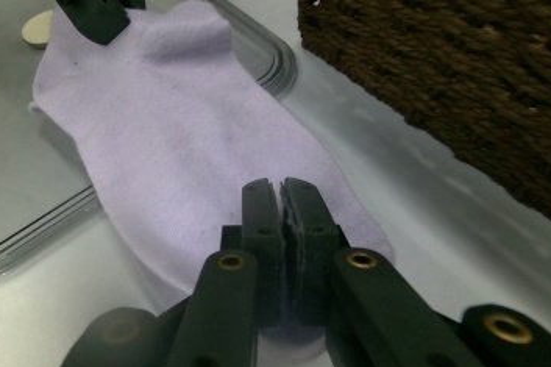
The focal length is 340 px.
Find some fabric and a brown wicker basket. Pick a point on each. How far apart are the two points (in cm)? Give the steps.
Fabric: at (180, 128), depth ≈ 12.2 cm
Brown wicker basket: at (467, 63), depth ≈ 12.6 cm
Gap in the image plane ≈ 10.9 cm
Depth gap = 12.6 - 12.2 = 0.4 cm
Total distance = √(gap in the image plane² + depth gap²) = √(10.9² + 0.4²) = 10.9 cm
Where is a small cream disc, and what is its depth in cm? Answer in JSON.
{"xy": [35, 33], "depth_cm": 22.3}
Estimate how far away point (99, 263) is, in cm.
14.3
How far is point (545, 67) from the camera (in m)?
0.105
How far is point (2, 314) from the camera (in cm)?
13.7
